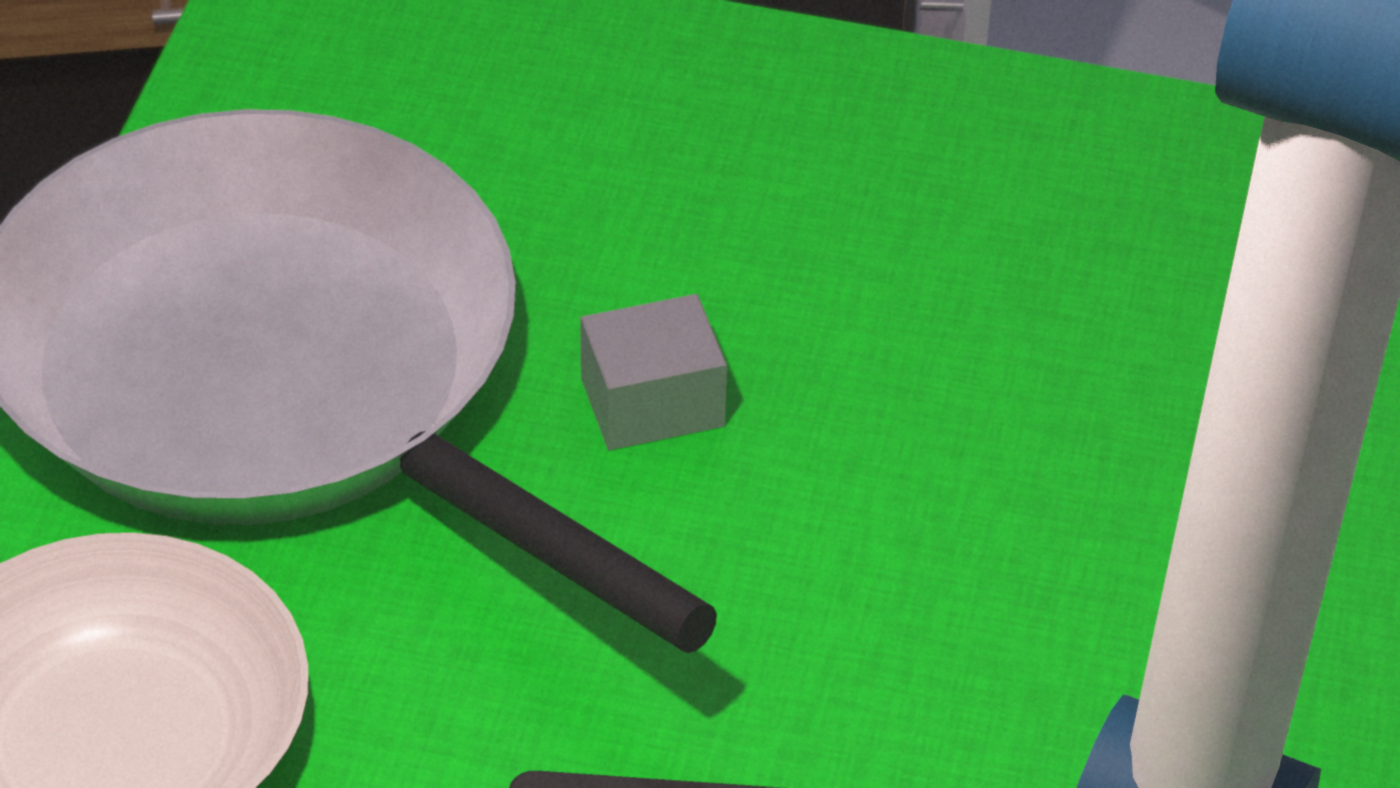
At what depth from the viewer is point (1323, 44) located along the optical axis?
3.223 feet

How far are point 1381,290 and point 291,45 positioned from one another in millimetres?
833

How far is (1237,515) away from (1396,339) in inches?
22.12

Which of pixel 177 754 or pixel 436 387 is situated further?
pixel 436 387

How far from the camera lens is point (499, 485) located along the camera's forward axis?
1.500 meters

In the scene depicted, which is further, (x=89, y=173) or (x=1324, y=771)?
(x=89, y=173)

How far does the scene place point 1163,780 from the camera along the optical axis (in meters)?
1.190

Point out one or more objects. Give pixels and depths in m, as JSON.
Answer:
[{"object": "pan", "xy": [278, 334], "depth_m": 1.625}]

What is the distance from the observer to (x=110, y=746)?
1465 millimetres

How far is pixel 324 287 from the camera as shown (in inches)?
64.78

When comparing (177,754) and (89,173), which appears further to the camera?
(89,173)

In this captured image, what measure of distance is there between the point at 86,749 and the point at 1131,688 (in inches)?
17.04

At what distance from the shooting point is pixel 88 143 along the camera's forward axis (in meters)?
2.822

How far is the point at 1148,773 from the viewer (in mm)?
1195

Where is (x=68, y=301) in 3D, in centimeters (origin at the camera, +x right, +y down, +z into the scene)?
(-28.8, -4.2, 163.6)

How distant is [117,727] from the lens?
4.828 feet

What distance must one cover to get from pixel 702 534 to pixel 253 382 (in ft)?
0.712

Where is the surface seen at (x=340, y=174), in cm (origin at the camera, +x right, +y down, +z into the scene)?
(-16.7, -10.2, 166.7)
